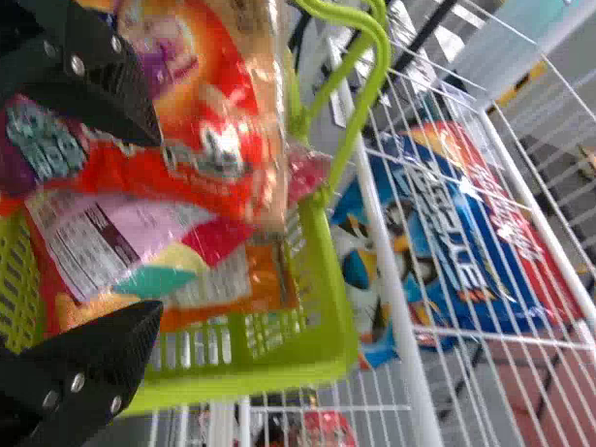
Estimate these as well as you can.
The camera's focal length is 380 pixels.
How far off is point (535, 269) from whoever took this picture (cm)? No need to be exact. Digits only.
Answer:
40
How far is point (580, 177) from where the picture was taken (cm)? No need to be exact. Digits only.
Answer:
119
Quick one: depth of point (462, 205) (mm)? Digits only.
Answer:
426
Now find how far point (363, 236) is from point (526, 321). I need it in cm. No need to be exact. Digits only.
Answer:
20
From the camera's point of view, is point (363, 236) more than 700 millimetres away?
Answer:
Nope.
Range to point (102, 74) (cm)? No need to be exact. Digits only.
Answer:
12
